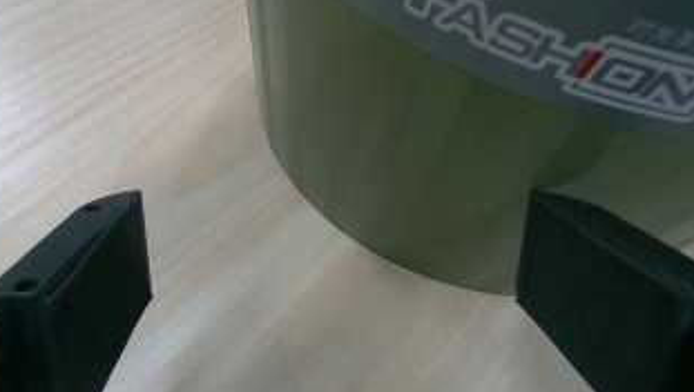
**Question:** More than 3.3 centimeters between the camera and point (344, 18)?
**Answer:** Yes

